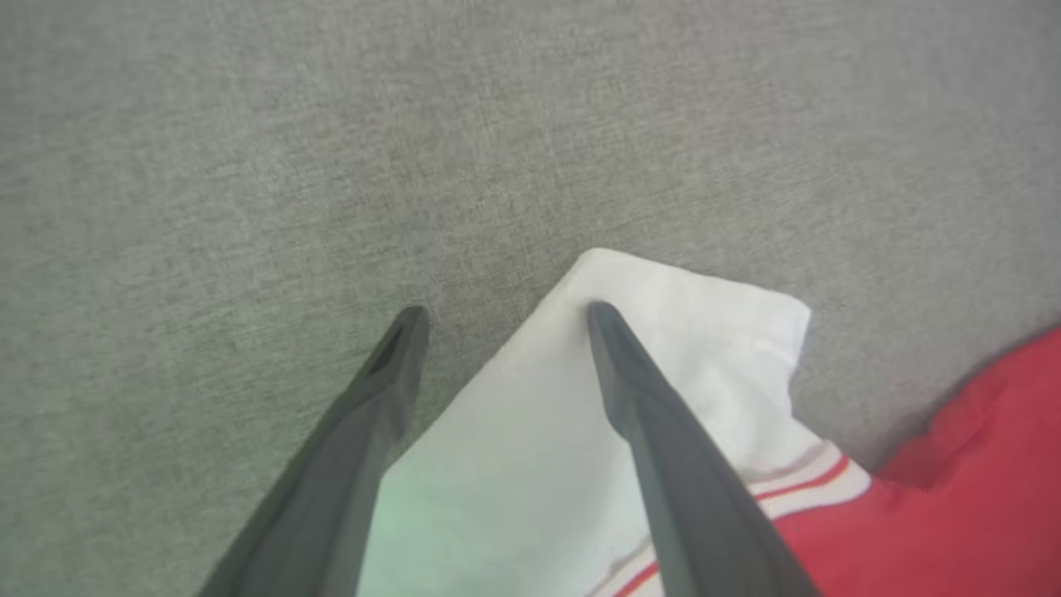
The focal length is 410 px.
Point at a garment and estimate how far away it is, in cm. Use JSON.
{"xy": [510, 515], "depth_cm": 11.9}
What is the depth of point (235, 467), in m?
0.107
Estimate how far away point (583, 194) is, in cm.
12.4
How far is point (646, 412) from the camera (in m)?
0.076
